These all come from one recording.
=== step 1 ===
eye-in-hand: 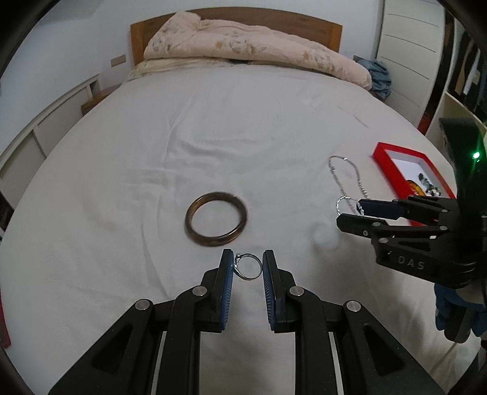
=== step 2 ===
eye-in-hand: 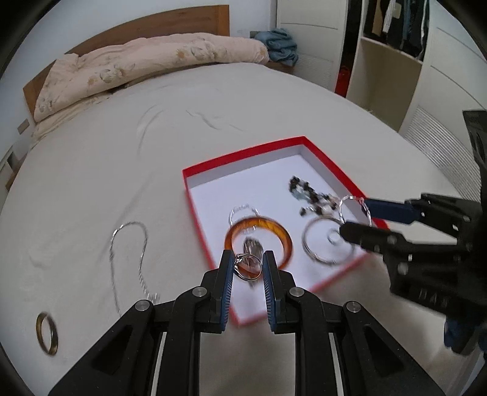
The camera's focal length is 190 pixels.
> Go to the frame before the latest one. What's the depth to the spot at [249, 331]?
around 5.8in
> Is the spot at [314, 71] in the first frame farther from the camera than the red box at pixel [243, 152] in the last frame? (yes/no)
yes
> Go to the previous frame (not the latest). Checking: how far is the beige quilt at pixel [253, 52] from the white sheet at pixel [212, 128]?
around 37.7in
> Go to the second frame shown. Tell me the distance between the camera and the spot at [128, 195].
around 10.2in
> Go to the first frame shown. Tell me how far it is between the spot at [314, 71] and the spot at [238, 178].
around 49.2in
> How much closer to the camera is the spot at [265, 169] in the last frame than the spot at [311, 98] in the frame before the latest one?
10.6in
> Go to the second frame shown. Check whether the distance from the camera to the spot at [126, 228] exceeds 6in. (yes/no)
yes
